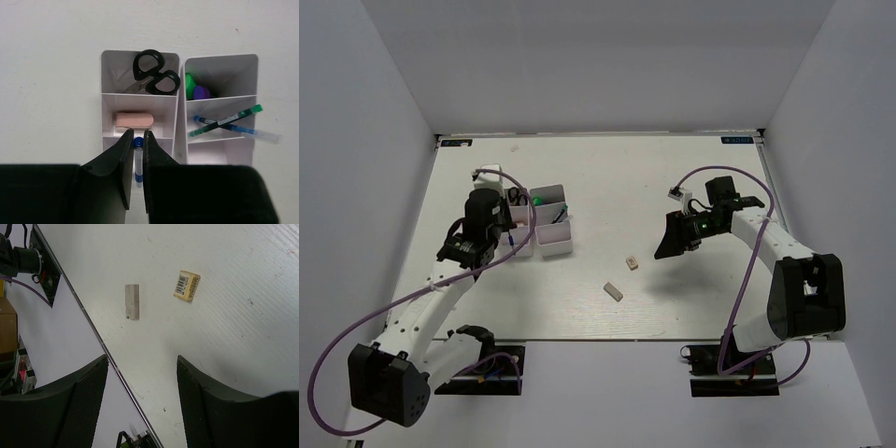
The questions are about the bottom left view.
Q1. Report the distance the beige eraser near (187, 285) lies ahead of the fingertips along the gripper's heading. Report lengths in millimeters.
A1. Estimated 104 mm.

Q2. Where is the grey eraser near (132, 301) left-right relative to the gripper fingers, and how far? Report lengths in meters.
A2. 0.021 m to the left to line up with the grey eraser near (132, 301).

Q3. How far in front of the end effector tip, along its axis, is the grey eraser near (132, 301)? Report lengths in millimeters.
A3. That'd be 142 mm.

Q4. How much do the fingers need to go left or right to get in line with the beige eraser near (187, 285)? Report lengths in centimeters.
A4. It's 5.0 cm to the right.

